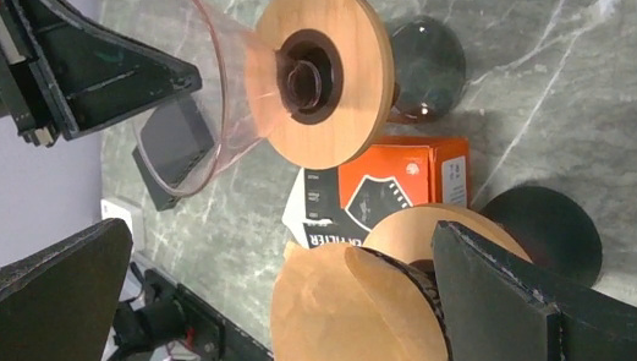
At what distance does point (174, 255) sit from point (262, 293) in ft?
0.66

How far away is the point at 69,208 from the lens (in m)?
0.92

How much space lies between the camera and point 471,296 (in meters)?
0.12

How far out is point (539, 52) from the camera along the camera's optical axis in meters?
0.38

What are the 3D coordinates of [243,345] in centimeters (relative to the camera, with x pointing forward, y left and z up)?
(69.8, 9.8, -21.5)

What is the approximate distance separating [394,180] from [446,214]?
5.03 inches

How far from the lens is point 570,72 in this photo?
36.7cm

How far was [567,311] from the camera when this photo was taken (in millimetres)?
82

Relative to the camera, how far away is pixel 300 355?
0.29 metres

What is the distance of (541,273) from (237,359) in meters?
0.67

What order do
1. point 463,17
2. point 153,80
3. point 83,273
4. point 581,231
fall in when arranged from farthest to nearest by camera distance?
point 463,17 → point 581,231 → point 153,80 → point 83,273

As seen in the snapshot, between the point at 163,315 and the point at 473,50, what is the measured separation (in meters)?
0.56

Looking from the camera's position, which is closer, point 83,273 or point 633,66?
point 83,273

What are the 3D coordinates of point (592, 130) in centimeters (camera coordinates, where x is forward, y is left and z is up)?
(36.5, -18.6, 3.4)

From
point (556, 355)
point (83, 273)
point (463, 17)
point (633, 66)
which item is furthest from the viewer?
point (463, 17)

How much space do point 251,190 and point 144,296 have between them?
335 mm

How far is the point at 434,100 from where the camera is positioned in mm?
439

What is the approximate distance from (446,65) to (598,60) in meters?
0.11

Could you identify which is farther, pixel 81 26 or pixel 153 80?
pixel 153 80

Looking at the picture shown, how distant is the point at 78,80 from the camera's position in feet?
0.96

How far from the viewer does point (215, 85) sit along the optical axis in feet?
1.02

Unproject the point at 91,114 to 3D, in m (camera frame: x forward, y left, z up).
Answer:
(0.300, 0.131, 0.038)

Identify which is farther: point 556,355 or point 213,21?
point 213,21
